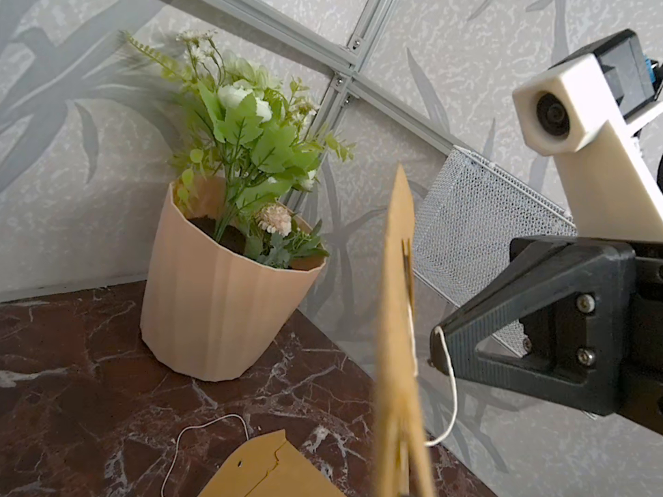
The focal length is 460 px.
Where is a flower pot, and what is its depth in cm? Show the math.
Pixel: (218, 303)
Edge pixels: (150, 262), (278, 331)
Size in pixels = √((278 - 150)² + (331 - 262)²) = 145 px
Real size ≈ 16.3 cm
Distance from the camera = focal length × real size / size in pixels = 460 × 16.3 / 145 = 51.7 cm
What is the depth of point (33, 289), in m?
0.55
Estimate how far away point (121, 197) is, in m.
0.61
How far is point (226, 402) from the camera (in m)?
0.56
